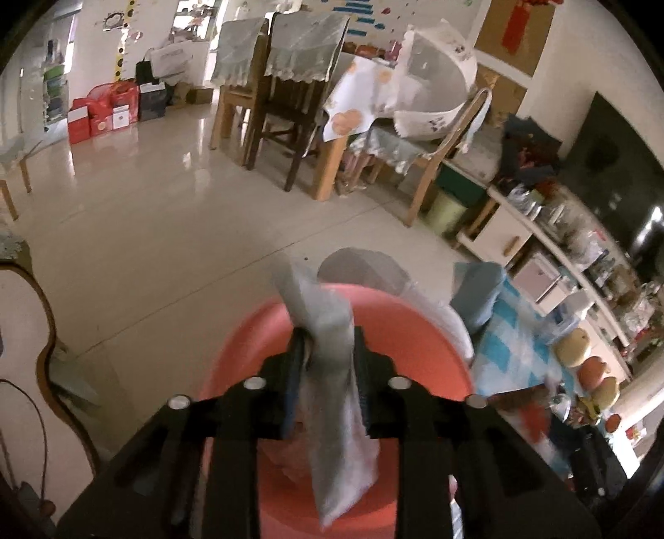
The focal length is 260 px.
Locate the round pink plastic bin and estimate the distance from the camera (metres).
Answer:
(419,328), 0.220 metres

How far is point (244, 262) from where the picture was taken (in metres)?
0.891

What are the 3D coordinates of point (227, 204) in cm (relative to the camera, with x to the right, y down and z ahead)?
(-46.9, -31.1, 109.7)

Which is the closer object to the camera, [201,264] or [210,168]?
[201,264]

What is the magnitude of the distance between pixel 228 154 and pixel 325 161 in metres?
0.763

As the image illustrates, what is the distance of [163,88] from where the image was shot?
5.363ft

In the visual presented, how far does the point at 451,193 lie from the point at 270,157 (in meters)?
1.171

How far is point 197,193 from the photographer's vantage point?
110.4cm

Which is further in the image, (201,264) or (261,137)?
(261,137)

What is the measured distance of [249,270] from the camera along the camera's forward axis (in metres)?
0.867

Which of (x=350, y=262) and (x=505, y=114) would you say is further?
(x=505, y=114)

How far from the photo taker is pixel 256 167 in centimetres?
140.3

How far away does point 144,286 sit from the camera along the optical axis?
27.30 inches

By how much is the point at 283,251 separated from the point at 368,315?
78.3 centimetres

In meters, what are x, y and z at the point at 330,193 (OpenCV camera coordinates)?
(0.010, -0.408, 1.295)

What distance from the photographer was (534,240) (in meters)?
1.046

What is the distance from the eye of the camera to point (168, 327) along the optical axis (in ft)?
2.080

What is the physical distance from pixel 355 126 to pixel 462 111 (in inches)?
20.73
